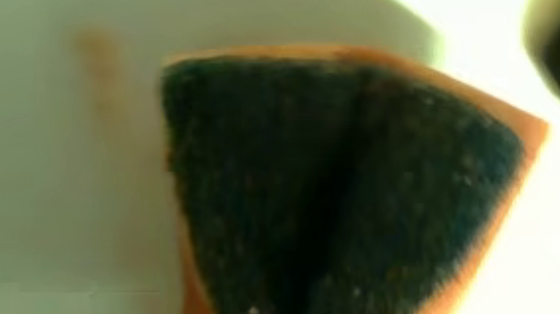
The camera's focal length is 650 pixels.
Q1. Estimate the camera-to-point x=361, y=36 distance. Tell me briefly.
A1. The camera is 121 millimetres from point x=361, y=36.

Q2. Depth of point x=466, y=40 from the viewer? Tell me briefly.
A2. Point x=466, y=40 sits about 124 millimetres away.

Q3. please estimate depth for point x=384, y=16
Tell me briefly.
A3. The camera is 121 millimetres from point x=384, y=16.

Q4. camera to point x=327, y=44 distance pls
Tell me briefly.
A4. The depth is 119 millimetres.

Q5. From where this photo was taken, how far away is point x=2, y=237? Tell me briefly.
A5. Approximately 105 millimetres.

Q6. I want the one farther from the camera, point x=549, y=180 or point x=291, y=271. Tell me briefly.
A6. Point x=549, y=180 is the more distant one.

